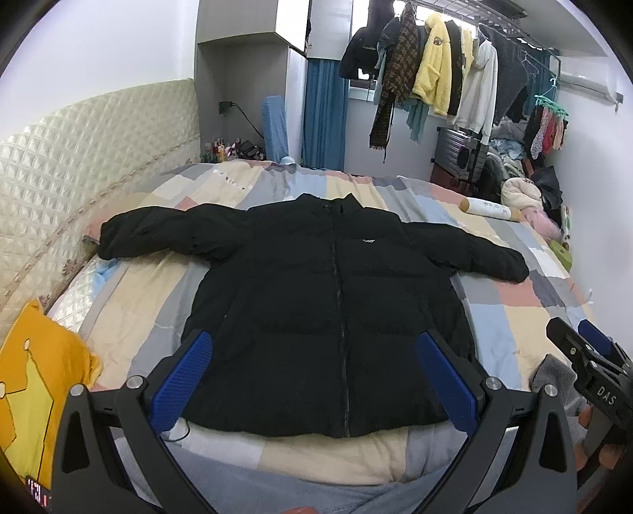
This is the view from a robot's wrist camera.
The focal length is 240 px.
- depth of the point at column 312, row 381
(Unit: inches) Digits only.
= 12
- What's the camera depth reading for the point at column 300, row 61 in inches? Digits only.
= 53
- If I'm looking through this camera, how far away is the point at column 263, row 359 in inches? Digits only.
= 13
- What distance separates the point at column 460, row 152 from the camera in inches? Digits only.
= 63
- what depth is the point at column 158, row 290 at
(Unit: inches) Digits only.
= 18
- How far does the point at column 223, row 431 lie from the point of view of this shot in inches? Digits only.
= 11
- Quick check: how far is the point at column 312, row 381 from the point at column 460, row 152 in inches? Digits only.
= 82
